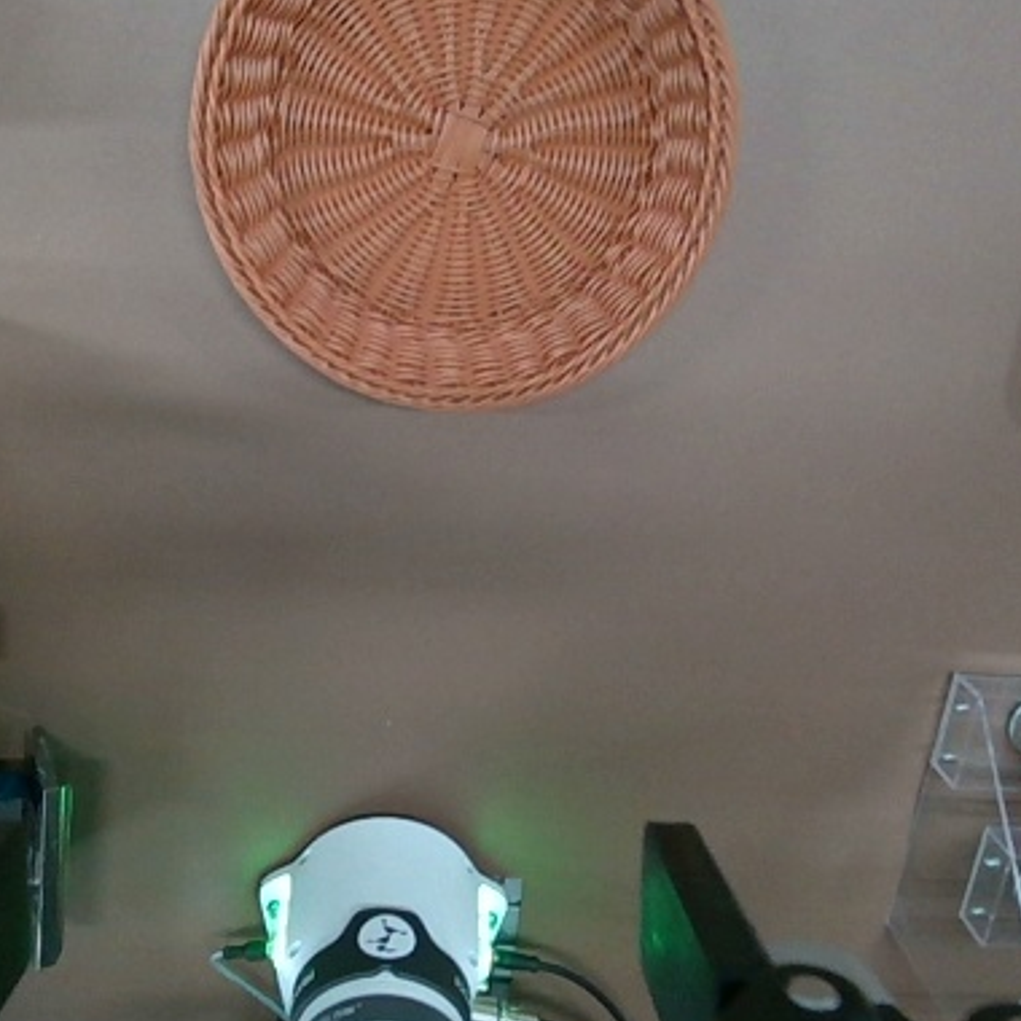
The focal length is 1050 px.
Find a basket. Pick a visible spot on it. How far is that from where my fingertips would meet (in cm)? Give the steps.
Where the fingertips would meet: at (343, 839), depth ≈ 16.3 cm
Basket: at (463, 95), depth ≈ 59.0 cm
Ahead = object depth − fingertip depth = 59.0 − 16.3 = 42.7 cm
Right of the fingertips ≈ 3.6 cm
Down from the fingertips ≈ -28.5 cm
Total distance = √(ahead² + right² + down²) = √(42.7² + 3.6² + (-28.5)²) = 51.5 cm
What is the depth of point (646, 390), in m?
0.666
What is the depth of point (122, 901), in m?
0.806
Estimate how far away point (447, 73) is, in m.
0.586
